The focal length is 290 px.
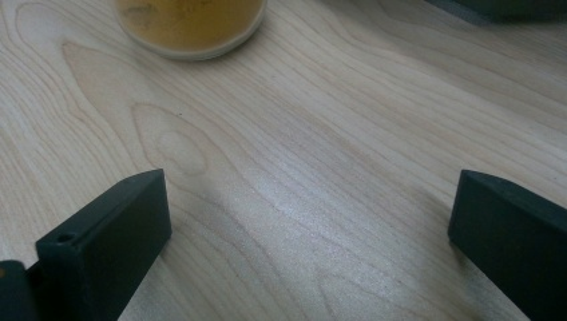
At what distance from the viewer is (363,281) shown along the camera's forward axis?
8.0 cm

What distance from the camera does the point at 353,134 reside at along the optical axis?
0.10m

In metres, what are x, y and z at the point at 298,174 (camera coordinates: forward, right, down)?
(0.095, 0.005, 0.005)

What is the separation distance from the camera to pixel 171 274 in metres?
0.08

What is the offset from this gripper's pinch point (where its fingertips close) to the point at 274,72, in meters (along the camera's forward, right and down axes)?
(0.003, -0.012, -0.041)

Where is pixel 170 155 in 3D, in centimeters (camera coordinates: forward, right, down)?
(9.9, -3.8, -0.2)

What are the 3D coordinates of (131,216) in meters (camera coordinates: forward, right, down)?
(0.061, -0.032, 0.012)

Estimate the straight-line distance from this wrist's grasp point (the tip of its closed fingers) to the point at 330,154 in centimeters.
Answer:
1.8

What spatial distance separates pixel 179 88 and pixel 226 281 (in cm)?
7.4

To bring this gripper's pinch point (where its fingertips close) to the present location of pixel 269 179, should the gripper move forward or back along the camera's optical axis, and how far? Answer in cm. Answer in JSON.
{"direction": "back", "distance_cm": 1.8}

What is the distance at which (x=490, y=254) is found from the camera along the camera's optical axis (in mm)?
67

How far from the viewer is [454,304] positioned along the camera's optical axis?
3.01 inches

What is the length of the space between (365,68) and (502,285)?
8.4 cm

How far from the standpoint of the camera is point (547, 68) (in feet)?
0.38

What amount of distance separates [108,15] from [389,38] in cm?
12.8

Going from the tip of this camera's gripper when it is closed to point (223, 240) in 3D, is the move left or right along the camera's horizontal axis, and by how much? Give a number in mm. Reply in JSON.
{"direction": "left", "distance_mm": 26}

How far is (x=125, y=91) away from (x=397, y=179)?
10.6cm

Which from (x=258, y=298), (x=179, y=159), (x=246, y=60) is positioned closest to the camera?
(x=258, y=298)

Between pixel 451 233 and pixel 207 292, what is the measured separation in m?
0.07

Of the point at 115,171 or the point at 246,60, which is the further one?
the point at 246,60

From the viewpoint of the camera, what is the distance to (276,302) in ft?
0.25

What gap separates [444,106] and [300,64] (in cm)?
5.7

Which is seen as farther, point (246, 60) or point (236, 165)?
point (246, 60)

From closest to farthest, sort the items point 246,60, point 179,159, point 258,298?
point 258,298, point 179,159, point 246,60

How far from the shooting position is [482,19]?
0.423ft

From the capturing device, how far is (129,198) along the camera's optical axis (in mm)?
61

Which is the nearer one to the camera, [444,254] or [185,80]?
[444,254]
